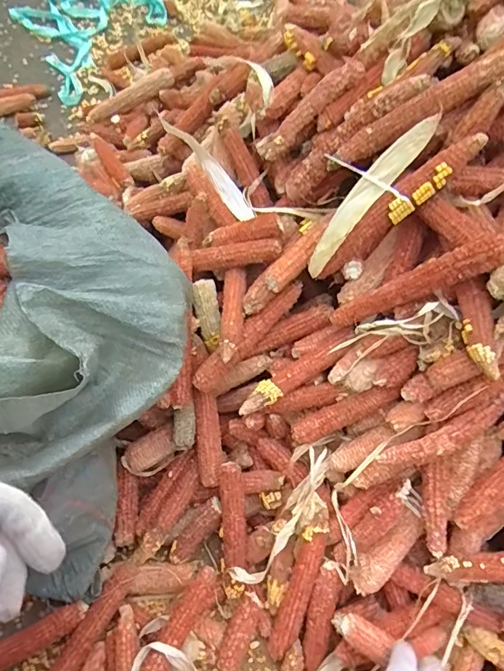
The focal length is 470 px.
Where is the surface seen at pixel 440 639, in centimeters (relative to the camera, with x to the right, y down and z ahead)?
(20.7, 33.2, 48.5)

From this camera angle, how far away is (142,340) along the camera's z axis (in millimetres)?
472

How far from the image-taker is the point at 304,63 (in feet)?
2.278

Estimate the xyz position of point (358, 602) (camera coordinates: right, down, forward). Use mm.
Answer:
(123, 307, 512)

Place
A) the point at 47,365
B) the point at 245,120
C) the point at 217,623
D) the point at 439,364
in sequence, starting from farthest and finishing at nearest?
the point at 245,120, the point at 217,623, the point at 439,364, the point at 47,365

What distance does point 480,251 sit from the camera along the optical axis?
43.6 centimetres

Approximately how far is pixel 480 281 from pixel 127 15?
1380 millimetres

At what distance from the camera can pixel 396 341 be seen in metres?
0.506

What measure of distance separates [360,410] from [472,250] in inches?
7.86

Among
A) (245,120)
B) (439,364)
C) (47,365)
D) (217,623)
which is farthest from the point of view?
(245,120)

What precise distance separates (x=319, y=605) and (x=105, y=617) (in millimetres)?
239

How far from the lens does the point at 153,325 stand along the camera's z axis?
0.463m

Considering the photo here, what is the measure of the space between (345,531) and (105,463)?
0.283 m

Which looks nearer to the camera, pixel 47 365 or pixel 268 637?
pixel 47 365

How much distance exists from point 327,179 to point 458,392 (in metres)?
0.290

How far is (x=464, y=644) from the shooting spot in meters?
0.497

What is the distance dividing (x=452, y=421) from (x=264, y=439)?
216 mm

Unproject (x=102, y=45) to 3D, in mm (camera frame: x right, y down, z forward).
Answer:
(-394, -754, 1294)

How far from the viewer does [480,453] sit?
509 millimetres

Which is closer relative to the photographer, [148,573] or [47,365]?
[47,365]

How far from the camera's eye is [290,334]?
0.576 m

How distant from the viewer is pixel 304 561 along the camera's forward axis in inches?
19.56

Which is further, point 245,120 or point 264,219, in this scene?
point 245,120
